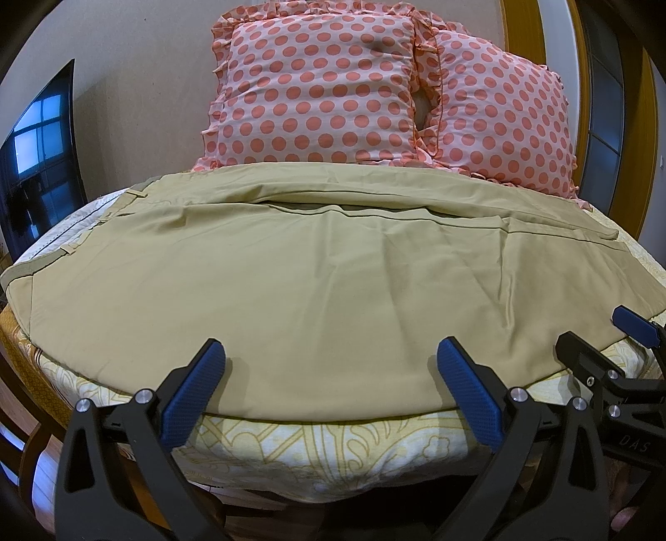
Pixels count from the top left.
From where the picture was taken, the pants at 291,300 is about 150 millimeters away.
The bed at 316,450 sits 79 millimeters from the camera.
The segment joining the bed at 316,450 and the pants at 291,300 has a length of 89 millimeters.
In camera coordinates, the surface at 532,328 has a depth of 119 millimeters.
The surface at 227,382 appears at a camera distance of 101 millimeters.
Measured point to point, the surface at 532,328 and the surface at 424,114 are 567 millimeters apart.
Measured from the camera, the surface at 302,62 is 385 millimeters away.
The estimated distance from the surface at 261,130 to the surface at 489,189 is 422 millimeters.
